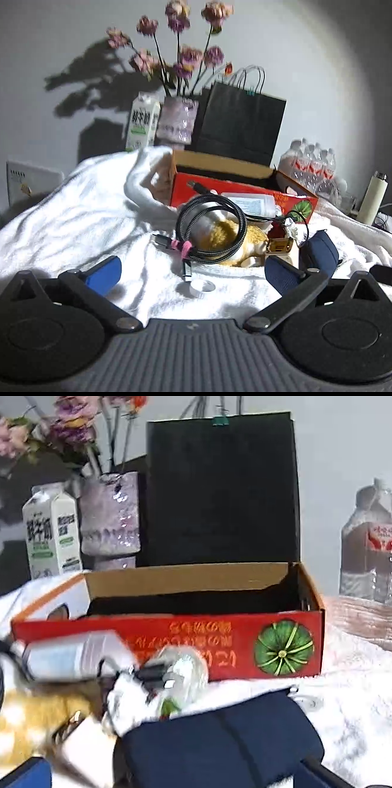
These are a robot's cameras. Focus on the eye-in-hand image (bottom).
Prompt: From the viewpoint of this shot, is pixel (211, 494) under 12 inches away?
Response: No

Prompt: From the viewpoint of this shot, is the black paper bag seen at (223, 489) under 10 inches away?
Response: No

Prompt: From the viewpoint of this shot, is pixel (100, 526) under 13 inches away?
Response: No

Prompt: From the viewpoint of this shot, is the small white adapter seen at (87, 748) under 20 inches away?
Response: Yes

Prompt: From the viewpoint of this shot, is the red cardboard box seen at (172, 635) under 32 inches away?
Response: Yes

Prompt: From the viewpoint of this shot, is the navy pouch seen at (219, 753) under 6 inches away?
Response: No

